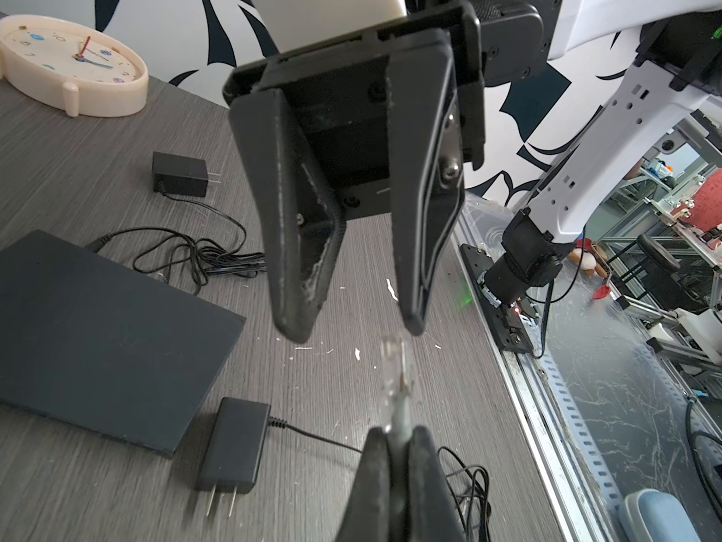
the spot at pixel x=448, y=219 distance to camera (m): 0.126
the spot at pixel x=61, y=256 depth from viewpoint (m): 0.265
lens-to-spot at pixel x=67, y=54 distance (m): 0.403
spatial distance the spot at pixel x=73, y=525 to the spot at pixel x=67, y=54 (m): 0.444
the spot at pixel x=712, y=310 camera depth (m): 0.769
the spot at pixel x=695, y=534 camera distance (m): 0.327
